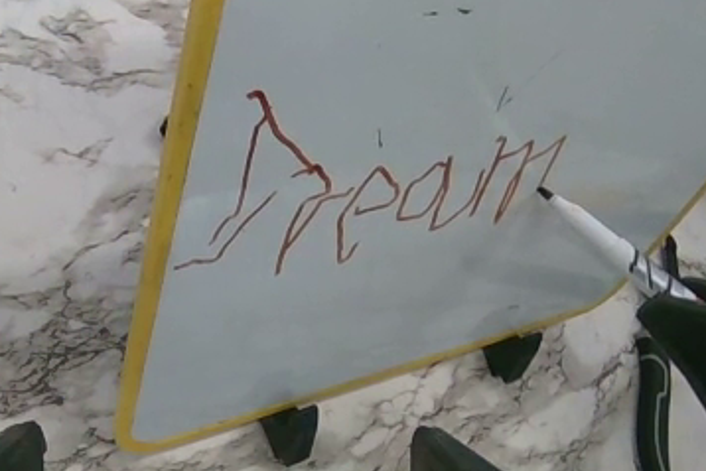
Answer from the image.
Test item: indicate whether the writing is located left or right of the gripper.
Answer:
right
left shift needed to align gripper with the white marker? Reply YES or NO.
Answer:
NO
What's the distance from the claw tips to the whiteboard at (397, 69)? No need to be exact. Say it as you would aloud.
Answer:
one hundred fourteen millimetres
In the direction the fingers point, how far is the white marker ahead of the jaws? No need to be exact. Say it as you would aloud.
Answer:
one hundred twenty-four millimetres
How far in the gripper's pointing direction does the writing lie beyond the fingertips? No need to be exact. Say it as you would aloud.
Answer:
one hundred twenty-four millimetres
